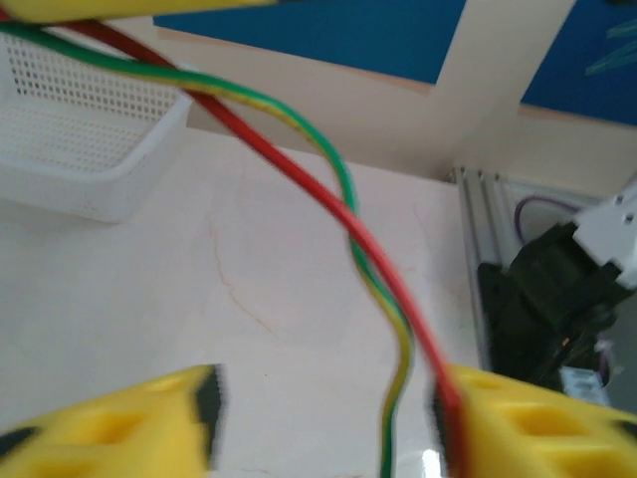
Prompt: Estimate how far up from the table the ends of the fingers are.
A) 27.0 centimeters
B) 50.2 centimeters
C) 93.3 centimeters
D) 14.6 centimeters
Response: A

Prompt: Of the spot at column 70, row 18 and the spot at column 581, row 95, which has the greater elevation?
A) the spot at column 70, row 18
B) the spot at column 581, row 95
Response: A

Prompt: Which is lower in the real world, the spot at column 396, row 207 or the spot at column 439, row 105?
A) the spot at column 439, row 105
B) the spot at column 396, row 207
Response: B

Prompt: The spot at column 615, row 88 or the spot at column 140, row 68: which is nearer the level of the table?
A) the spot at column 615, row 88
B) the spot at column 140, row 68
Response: A

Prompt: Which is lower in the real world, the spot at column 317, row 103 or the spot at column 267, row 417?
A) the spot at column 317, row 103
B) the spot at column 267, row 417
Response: B

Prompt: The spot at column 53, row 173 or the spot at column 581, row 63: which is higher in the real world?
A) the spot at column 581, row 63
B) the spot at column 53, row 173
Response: A

